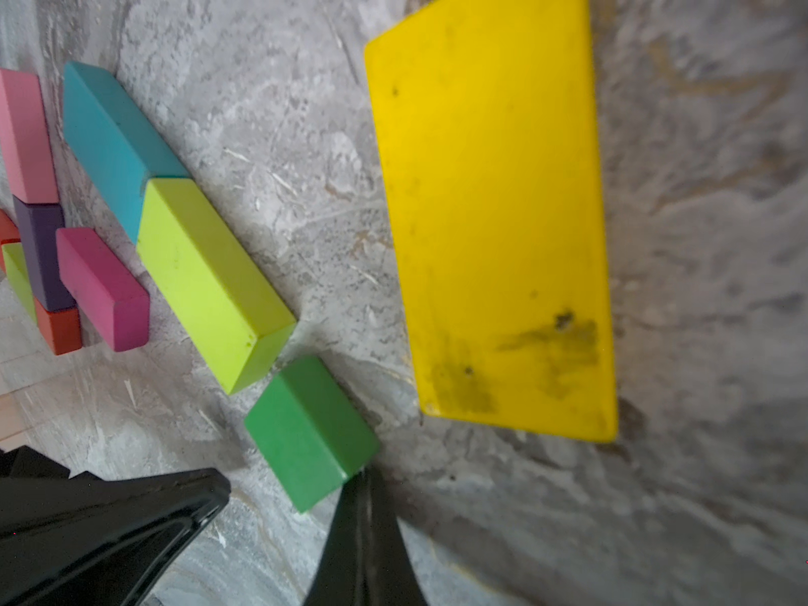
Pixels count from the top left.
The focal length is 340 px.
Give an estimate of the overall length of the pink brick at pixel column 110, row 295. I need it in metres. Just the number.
0.066
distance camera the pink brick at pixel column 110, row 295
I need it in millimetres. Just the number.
146
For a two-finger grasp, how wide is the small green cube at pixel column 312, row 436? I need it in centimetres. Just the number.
2.9
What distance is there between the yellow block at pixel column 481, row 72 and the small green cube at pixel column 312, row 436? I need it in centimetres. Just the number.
7.9
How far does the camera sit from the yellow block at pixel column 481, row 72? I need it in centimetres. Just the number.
4.6
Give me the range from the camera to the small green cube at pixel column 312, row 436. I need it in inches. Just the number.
3.4
